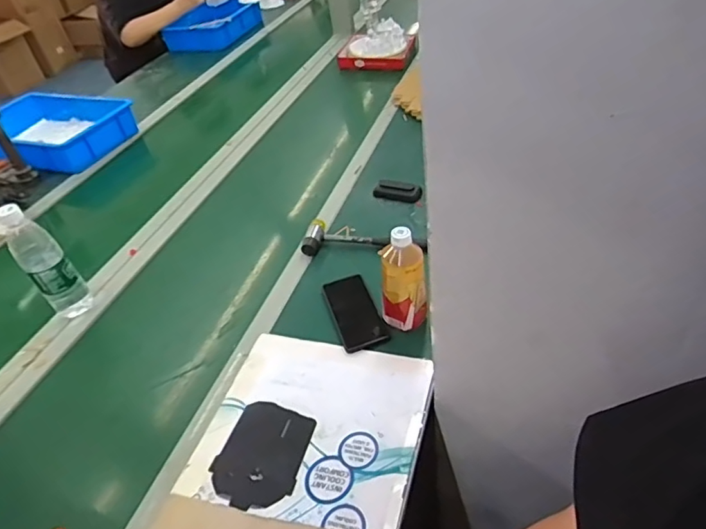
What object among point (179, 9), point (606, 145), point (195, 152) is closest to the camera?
point (606, 145)

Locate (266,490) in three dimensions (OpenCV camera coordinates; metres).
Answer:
(-0.113, 0.301, 0.684)

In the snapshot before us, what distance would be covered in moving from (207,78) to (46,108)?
48.8cm

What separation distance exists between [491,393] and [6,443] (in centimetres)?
78.1

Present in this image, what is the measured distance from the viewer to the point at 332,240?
1040 mm

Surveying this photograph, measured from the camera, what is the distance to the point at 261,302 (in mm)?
951

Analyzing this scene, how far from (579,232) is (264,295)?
0.604 metres

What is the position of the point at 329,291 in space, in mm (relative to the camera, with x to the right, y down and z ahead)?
(-41, 50, 925)

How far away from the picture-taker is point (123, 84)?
2.093 m

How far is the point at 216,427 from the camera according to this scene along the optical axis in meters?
0.766

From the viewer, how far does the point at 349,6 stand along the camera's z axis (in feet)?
6.159

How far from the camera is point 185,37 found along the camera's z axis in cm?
199.4

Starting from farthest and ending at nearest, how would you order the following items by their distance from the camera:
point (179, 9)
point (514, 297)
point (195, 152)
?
point (195, 152) → point (179, 9) → point (514, 297)

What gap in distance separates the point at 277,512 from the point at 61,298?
571 millimetres

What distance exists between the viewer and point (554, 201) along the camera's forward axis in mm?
520

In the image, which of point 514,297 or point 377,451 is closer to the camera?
point 514,297

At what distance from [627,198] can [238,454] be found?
0.596 metres

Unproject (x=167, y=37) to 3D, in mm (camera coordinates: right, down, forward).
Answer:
(-708, -877, 2027)

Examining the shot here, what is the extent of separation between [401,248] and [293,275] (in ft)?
0.940

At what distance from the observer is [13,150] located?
134.0cm

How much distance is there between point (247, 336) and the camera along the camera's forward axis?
89.4 centimetres

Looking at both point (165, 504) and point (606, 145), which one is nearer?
point (606, 145)

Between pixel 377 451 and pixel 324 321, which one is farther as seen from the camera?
pixel 324 321
